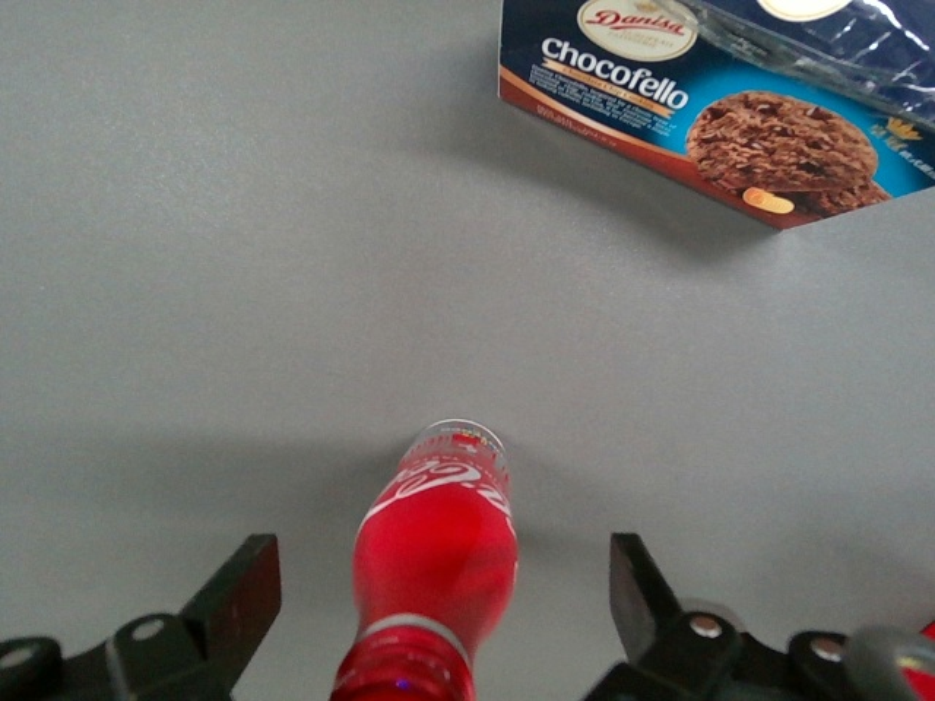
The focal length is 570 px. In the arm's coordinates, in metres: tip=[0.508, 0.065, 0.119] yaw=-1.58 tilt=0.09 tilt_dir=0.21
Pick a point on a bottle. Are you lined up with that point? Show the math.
Bottle: pixel (436, 536)
Spot straight below the gripper: (439, 544)
Offset right in the image ≈ -0.001 m
Offset up in the image ≈ 0.001 m
Image right, in the arm's axes = (cos(yaw), sin(yaw)) = (cos(-1.58), sin(-1.58)) = (-0.009, -1.000)
Image up, in the arm's axes = (-sin(yaw), cos(yaw)) = (1.000, -0.009)
Move = offset right × image right + offset up × image up = -0.001 × (-0.009, -1.000) + 0.001 × (1.000, -0.009) = (0.001, 0.001) m
New position = tip + move = (0.508, 0.065) + (0.001, 0.001) = (0.509, 0.066) m
Distance to move = √(0.001² + 0.001²) = 0.001 m
Lined up (within 0.02 m)? 0.001 < 0.02, so yes
